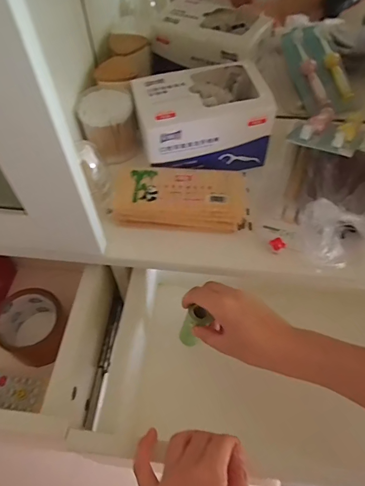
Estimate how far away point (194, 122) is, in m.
0.442
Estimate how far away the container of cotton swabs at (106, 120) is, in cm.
50.8
